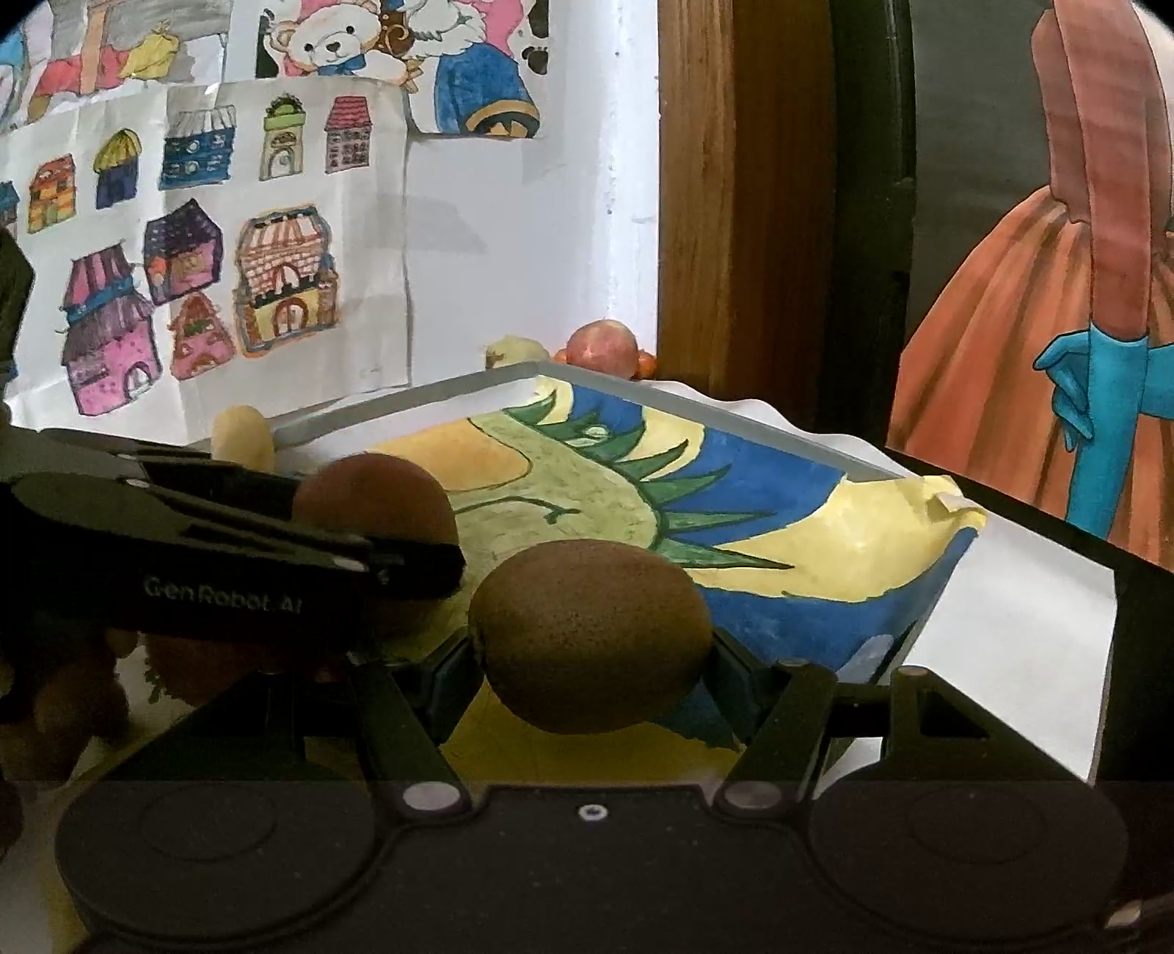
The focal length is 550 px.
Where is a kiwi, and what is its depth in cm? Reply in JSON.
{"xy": [593, 637], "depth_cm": 11.3}
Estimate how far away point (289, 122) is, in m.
0.271
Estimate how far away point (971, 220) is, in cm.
40.7
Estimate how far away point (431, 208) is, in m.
0.379
